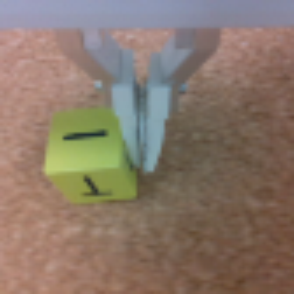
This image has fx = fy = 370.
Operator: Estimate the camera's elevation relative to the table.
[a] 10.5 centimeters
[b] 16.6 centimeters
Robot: b
